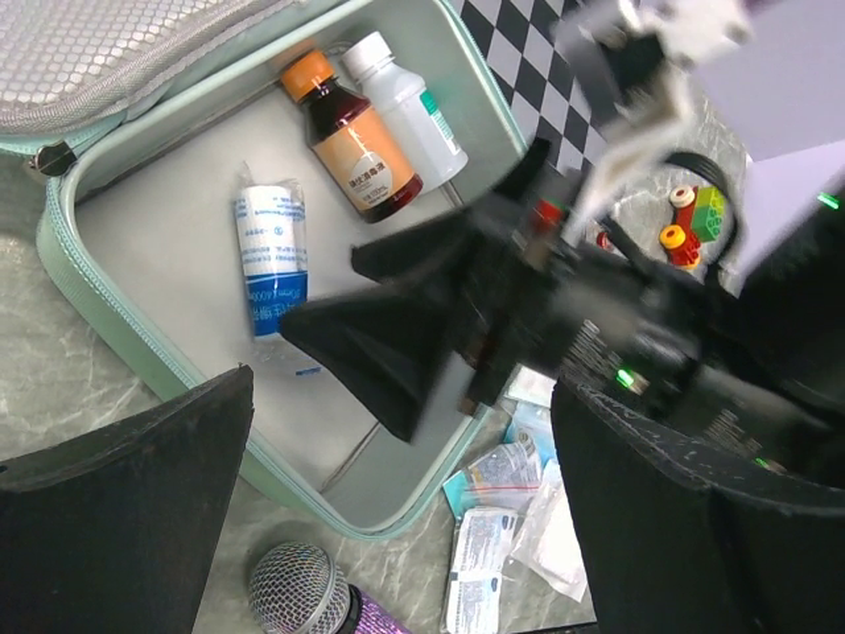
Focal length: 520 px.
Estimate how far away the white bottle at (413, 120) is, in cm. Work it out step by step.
Real size ~ 9.9 cm
Endpoints: (363, 38), (448, 178)
Apparent size = sqrt((448 - 363)**2 + (178 - 38)**2) = 164 px
Depth = focal length * real size / apparent size = 520 * 9.9 / 164 = 31.4 cm
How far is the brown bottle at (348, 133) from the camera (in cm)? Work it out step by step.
Real size ~ 4.2 cm
Endpoints: (318, 155), (377, 114)
Apparent size = sqrt((377 - 318)**2 + (155 - 114)**2) = 72 px
Depth = focal length * real size / apparent size = 520 * 4.2 / 72 = 30.3 cm
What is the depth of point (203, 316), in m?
0.279
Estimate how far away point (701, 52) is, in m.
0.142
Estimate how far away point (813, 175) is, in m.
0.807
